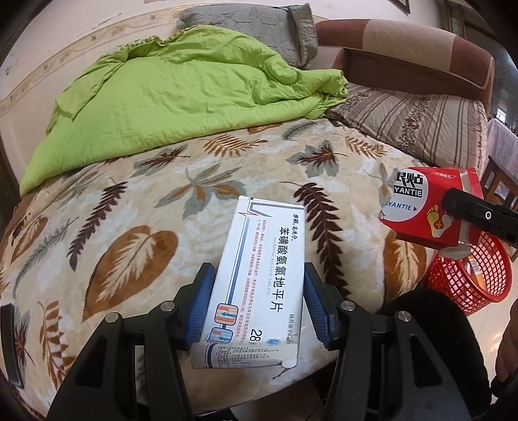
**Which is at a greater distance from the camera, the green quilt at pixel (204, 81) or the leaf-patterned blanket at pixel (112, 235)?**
the green quilt

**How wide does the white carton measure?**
~50 millimetres

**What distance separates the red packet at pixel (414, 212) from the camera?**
~113 millimetres

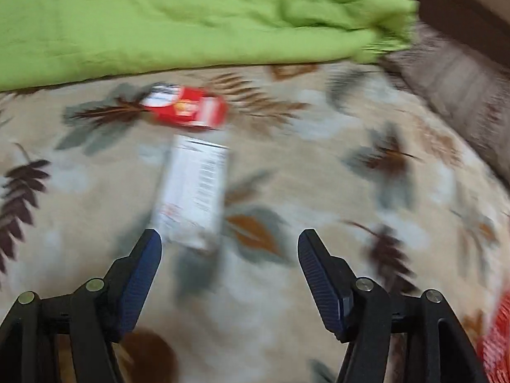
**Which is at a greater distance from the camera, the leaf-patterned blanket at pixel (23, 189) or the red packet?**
the red packet

